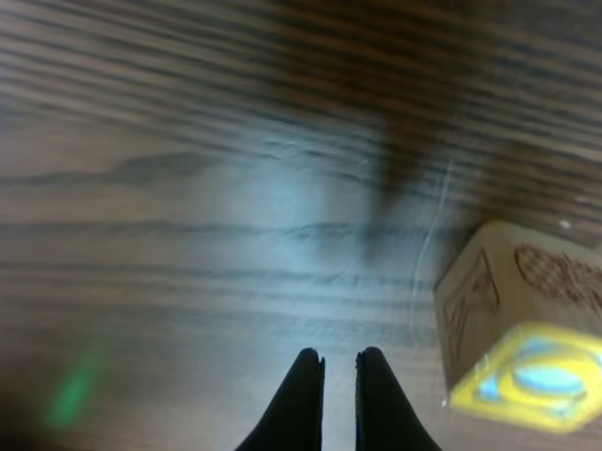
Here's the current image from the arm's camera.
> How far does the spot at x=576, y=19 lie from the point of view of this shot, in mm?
64 millimeters
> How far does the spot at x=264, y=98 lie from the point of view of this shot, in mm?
81 millimeters
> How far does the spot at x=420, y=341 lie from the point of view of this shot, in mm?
121 millimeters
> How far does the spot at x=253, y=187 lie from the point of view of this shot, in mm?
95 millimeters
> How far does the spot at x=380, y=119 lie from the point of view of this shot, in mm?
80 millimeters
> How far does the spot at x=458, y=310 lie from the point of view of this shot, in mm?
90 millimeters
